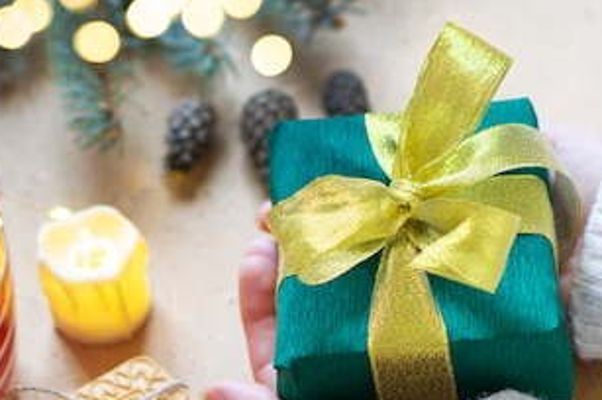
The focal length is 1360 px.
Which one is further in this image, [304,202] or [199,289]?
[199,289]

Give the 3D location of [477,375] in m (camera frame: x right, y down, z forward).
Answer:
(0.09, 0.09, 0.71)

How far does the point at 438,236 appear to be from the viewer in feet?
2.41

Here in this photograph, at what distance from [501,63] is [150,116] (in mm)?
303

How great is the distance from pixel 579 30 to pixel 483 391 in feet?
1.22

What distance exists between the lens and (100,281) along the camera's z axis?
815 mm

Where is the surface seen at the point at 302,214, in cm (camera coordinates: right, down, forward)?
(0, 1, 74)

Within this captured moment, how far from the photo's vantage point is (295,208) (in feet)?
2.44

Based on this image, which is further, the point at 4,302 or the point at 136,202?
the point at 136,202

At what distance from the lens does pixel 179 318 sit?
87 centimetres

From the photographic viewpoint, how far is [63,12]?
937 mm

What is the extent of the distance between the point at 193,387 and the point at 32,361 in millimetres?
104

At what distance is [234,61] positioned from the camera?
1.00 metres

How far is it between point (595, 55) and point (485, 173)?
0.94ft

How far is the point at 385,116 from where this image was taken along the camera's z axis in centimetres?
81

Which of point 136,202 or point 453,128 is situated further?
point 136,202

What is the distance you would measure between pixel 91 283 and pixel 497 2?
40 cm

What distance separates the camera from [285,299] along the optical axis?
29.0 inches

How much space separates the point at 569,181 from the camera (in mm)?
771

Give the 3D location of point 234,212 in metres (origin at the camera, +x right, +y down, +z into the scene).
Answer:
(-0.04, 0.01, 0.92)

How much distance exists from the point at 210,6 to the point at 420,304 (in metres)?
0.32
